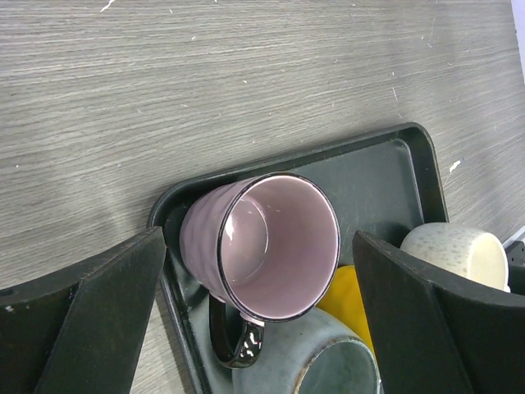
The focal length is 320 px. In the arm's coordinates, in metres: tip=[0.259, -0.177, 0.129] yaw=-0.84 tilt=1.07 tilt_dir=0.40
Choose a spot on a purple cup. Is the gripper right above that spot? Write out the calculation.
Purple cup: pixel (205, 237)
Spot straight below the gripper: (185, 233)
Gap right in the image ≈ -0.008 m, after correcting for the viewing angle (in raw pixels, the point is right of the landing spot)
Gap up in the image ≈ -0.003 m
Image right, in the arm's axes = (cos(yaw), sin(yaw)) = (cos(-0.84), sin(-0.84)) = (0.667, -0.745)
Image up, in the arm's axes = (-sin(yaw), cos(yaw)) = (0.745, 0.667)
Move = gap right × image right + gap up × image up = -0.008 × (0.667, -0.745) + (-0.003) × (0.745, 0.667) = (-0.008, 0.004) m
Target = tip + move = (0.259, -0.177) + (-0.008, 0.004) = (0.251, -0.173) m
Length of the move = √((-0.008)² + 0.004²) = 0.009 m
Lined up (within 0.02 m)? 0.009 < 0.02, so yes
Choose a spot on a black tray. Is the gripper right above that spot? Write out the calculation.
Black tray: pixel (394, 171)
Spot straight below the gripper: (185, 233)
Gap right in the image ≈ 0.249 m
Gap up in the image ≈ 0.072 m
Image right, in the arm's axes = (cos(yaw), sin(yaw)) = (cos(-0.84), sin(-0.84)) = (0.667, -0.745)
Image up, in the arm's axes = (-sin(yaw), cos(yaw)) = (0.745, 0.667)
Move = gap right × image right + gap up × image up = 0.249 × (0.667, -0.745) + 0.072 × (0.745, 0.667) = (0.220, -0.137) m
Target = tip + move = (0.259, -0.177) + (0.220, -0.137) = (0.479, -0.314) m
Length of the move = √(0.220² + (-0.137)²) = 0.259 m
Lined up (within 0.02 m)? 0.259 ≥ 0.02, so no
